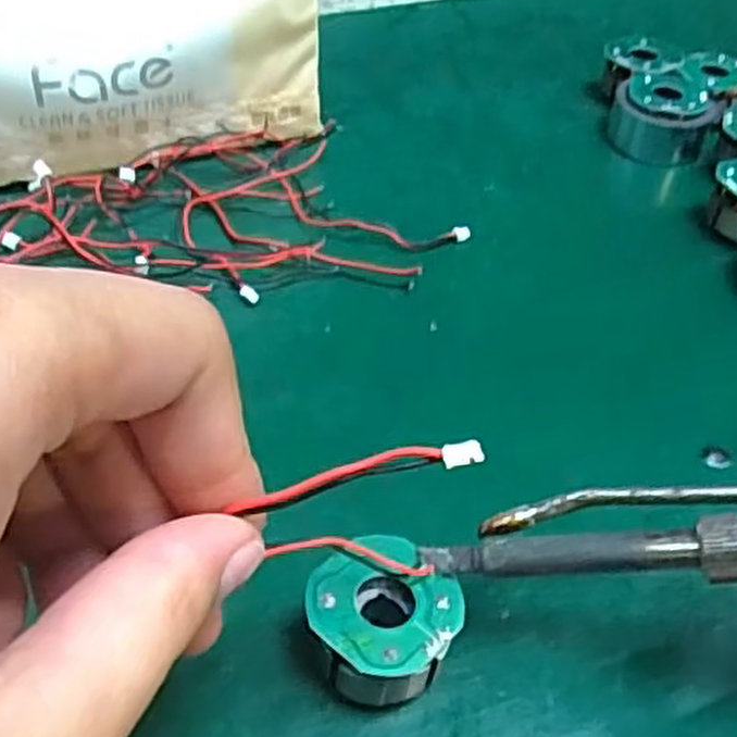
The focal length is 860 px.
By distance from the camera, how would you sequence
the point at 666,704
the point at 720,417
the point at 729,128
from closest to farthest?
1. the point at 666,704
2. the point at 720,417
3. the point at 729,128

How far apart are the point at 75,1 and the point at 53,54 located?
0.058 ft

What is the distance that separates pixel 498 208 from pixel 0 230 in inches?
6.76

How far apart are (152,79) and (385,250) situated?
0.097 m

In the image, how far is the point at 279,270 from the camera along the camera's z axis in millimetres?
279

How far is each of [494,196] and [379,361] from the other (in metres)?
0.102

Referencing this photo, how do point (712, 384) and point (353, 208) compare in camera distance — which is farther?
point (353, 208)

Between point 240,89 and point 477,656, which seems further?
point 240,89

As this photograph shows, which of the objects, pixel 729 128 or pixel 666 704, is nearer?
pixel 666 704

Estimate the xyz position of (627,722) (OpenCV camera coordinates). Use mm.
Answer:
(56, 76, 182)

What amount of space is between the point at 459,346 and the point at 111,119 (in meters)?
0.143

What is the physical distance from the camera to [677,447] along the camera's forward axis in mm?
239

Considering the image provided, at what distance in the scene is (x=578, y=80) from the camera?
0.395 m

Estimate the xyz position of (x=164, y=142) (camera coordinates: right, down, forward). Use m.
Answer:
(-0.074, -0.082, 0.314)

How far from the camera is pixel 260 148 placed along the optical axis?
328mm

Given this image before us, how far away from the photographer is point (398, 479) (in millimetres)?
225

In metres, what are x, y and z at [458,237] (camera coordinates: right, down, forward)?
(0.031, -0.045, 0.300)

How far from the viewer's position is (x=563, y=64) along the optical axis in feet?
1.331

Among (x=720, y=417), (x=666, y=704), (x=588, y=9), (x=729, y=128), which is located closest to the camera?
(x=666, y=704)

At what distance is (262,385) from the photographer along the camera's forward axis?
0.245m

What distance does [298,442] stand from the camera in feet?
0.758

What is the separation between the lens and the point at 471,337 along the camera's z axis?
0.872ft

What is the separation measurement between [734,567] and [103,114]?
0.241 metres
